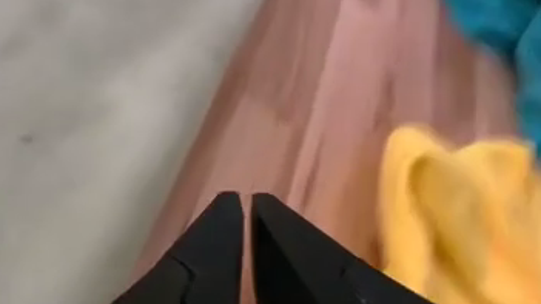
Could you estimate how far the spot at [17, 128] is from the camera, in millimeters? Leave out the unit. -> 201
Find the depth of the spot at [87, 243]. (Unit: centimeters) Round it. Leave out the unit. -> 20
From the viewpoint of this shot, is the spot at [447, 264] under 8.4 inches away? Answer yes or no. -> No
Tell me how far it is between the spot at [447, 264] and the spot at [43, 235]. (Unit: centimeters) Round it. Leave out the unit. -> 21
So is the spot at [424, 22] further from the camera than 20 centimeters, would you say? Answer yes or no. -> Yes
